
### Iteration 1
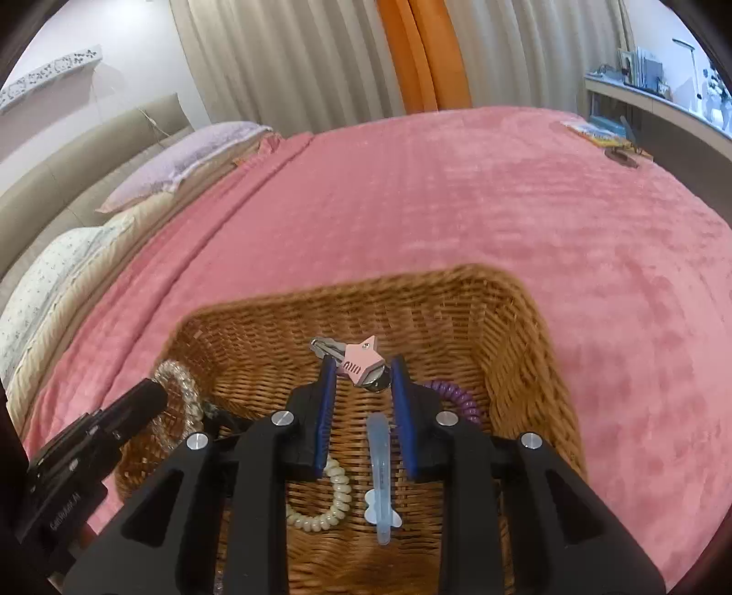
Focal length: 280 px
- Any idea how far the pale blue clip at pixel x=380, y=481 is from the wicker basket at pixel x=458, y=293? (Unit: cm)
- 12.3 cm
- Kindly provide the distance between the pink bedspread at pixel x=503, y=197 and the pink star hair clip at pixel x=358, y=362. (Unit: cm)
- 33.4 cm
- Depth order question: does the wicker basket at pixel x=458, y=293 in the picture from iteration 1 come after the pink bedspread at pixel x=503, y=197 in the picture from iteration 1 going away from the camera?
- no

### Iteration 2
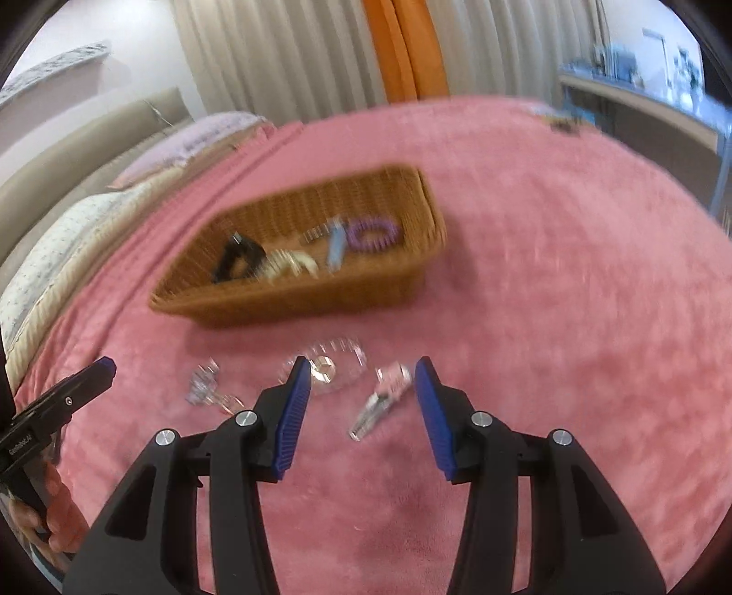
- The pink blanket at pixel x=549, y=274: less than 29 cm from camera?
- yes
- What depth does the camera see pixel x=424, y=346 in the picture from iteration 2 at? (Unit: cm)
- 19.4 cm

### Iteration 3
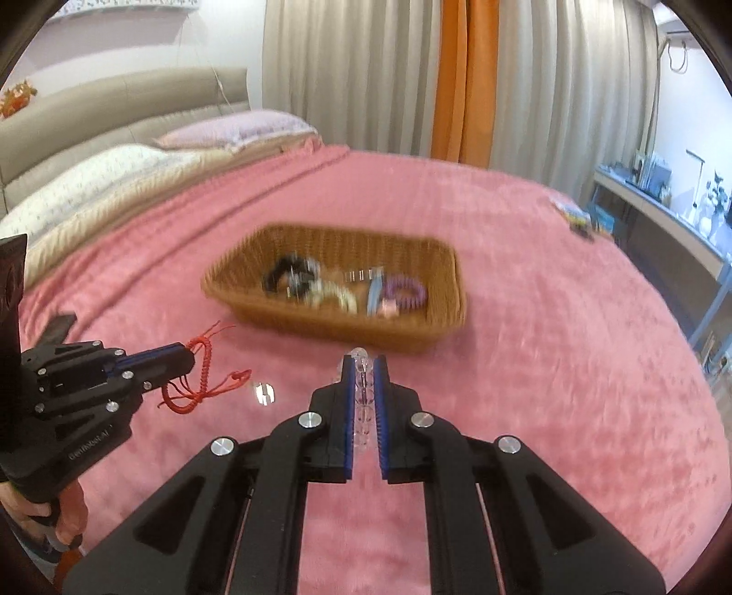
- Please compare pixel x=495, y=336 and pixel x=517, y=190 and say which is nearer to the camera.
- pixel x=495, y=336
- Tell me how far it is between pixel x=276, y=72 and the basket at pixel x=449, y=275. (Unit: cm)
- 236.8 cm
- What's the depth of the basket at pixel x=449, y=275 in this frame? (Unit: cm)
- 32.4 cm
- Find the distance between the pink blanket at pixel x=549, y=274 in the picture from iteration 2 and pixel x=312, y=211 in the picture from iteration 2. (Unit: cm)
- 26.8 cm
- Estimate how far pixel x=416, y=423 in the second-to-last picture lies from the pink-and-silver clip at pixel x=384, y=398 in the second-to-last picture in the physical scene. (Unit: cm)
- 2.7 cm
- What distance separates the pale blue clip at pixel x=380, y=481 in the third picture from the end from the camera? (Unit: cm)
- 11.3 cm
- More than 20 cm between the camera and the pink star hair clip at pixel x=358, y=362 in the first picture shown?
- no
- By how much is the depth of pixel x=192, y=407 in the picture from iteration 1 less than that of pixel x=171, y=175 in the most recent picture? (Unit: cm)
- 46.2 cm
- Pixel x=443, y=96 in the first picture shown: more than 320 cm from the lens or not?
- no
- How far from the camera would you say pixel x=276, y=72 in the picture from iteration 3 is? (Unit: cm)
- 164.8 cm
